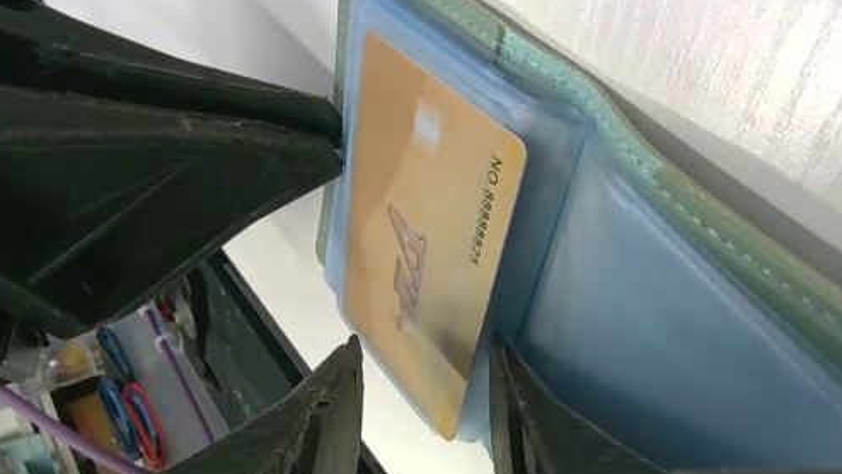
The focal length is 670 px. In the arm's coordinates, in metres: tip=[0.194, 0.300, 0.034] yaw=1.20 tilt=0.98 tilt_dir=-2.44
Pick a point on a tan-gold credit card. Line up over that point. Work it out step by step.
Tan-gold credit card: pixel (435, 169)
Going straight down, the gripper lands at: (446, 350)
Error right in the image ≈ -0.002 m
Error up in the image ≈ 0.042 m
Image right, in the arm's axes = (cos(yaw), sin(yaw)) = (cos(1.20), sin(1.20)) = (0.362, 0.932)
Image up, in the arm's axes = (-sin(yaw), cos(yaw)) = (-0.932, 0.362)
Move = error right * image right + error up * image up = -0.002 * (0.362, 0.932) + 0.042 * (-0.932, 0.362) = (-0.040, 0.013) m
Goal = tip + move = (0.194, 0.300) + (-0.040, 0.013) = (0.154, 0.313) m
Length of the move = sqrt((-0.040)^2 + 0.013^2) = 0.042 m
Already lined up (within 0.02 m)? 0.042 >= 0.02, so no
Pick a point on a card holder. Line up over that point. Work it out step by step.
Card holder: pixel (665, 319)
Going straight down, the gripper lands at: (446, 350)
Error right in the image ≈ 0.050 m
Error up in the image ≈ 0.029 m
Image right, in the arm's axes = (cos(yaw), sin(yaw)) = (cos(1.20), sin(1.20)) = (0.362, 0.932)
Image up, in the arm's axes = (-sin(yaw), cos(yaw)) = (-0.932, 0.362)
Move = error right * image right + error up * image up = 0.050 * (0.362, 0.932) + 0.029 * (-0.932, 0.362) = (-0.009, 0.057) m
Goal = tip + move = (0.194, 0.300) + (-0.009, 0.057) = (0.185, 0.357) m
Length of the move = sqrt((-0.009)^2 + 0.057^2) = 0.058 m
Already lined up (within 0.02 m)? 0.058 >= 0.02, so no
